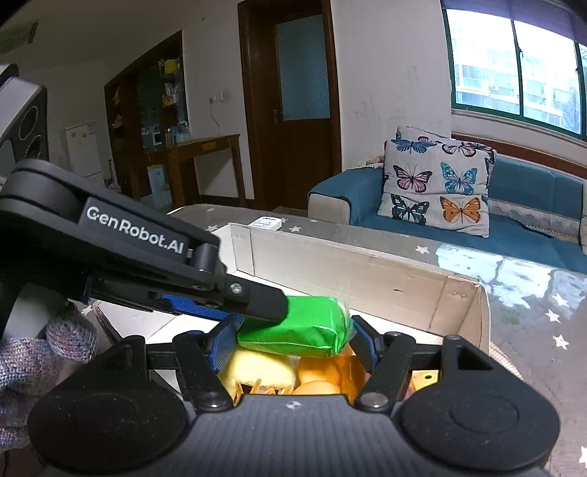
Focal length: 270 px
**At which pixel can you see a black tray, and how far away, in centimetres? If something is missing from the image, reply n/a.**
n/a

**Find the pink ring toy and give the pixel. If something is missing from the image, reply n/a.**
n/a

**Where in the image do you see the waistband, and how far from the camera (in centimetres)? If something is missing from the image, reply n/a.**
n/a

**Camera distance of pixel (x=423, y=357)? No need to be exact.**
Around 8 centimetres.

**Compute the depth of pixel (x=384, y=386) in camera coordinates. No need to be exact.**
Around 6 centimetres.

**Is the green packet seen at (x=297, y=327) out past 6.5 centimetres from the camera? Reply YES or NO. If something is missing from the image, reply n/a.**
YES.

